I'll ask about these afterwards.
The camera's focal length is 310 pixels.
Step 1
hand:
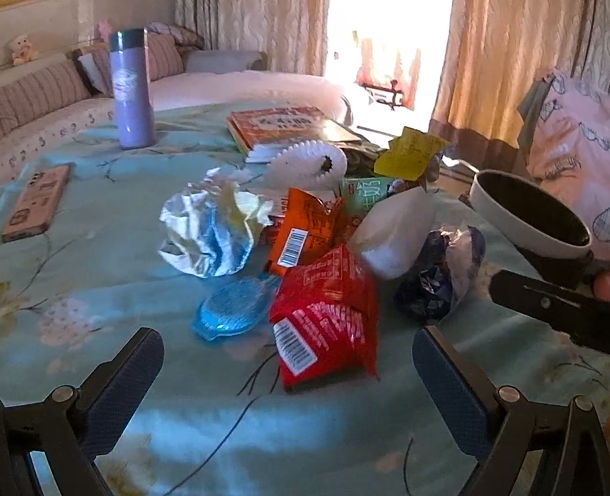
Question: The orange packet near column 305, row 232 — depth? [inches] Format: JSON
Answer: {"value_in": 8.9}

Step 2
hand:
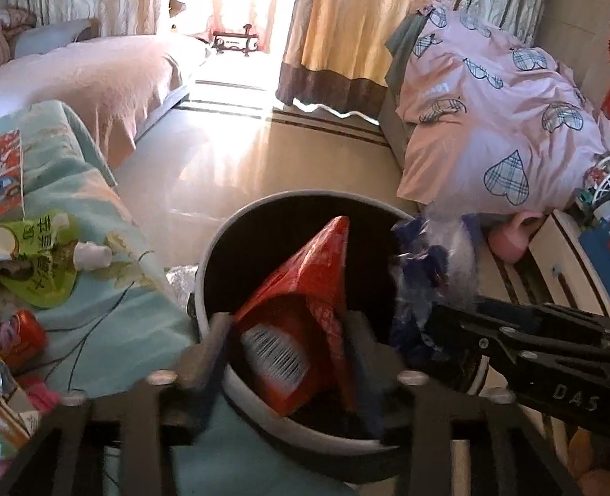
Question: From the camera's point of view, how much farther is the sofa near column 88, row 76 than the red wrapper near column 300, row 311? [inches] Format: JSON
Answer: {"value_in": 23.6}

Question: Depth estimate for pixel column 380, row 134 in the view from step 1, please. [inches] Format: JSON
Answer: {"value_in": 83.6}

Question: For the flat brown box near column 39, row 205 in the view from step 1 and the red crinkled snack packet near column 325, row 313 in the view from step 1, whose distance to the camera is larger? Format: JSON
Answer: {"value": "flat brown box"}

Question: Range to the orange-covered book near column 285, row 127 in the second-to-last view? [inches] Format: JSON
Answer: {"value_in": 16.8}

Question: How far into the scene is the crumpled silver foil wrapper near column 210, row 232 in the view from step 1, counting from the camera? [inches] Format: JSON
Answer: {"value_in": 7.6}

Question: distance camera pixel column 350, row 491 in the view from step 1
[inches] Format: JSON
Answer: {"value_in": 4.6}

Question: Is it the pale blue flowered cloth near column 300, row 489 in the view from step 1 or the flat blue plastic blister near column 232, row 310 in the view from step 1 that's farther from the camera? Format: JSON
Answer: {"value": "flat blue plastic blister"}

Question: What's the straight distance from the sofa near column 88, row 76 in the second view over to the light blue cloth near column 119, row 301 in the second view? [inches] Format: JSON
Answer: {"value_in": 39.5}

